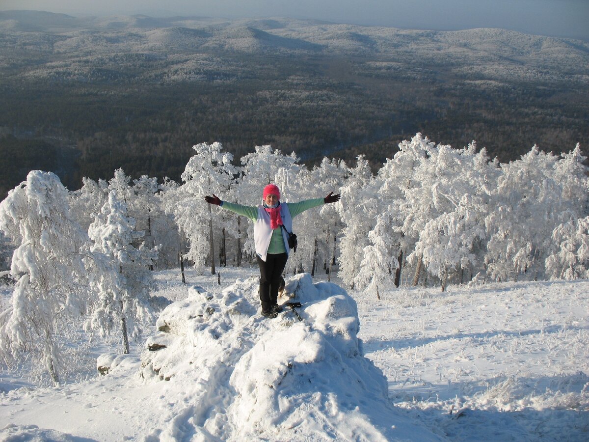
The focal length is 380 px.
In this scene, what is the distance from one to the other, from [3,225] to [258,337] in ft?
24.4

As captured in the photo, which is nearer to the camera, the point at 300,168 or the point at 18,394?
the point at 18,394

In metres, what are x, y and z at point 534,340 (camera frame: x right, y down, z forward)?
(6.48, 3.23, 10.18)

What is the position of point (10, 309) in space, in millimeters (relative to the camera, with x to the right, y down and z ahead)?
(-7688, 2395, 10180)

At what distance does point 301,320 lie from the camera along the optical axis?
655cm

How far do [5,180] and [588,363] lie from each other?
304ft

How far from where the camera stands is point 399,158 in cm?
2438

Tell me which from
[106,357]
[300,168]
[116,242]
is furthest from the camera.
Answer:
[300,168]

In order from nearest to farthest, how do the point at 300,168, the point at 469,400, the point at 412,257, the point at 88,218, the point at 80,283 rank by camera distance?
the point at 469,400, the point at 80,283, the point at 412,257, the point at 300,168, the point at 88,218

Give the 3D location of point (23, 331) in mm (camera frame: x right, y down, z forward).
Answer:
(-7111, 2889, 9875)

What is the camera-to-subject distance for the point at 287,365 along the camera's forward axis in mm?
4926

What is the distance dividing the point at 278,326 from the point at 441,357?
5.18 m

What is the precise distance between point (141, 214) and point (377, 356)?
100ft

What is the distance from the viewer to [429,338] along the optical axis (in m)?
11.8

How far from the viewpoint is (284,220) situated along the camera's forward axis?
21.7ft

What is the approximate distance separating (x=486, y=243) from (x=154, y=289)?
23.1 metres

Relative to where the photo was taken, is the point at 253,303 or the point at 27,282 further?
the point at 27,282

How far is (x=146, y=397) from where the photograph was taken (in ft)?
19.1

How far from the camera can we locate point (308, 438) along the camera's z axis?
163 inches

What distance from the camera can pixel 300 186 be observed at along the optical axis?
27.1 m

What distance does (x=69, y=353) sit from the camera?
44.2 feet

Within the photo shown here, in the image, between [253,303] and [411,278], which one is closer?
[253,303]

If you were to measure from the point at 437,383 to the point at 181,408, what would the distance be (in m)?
5.25
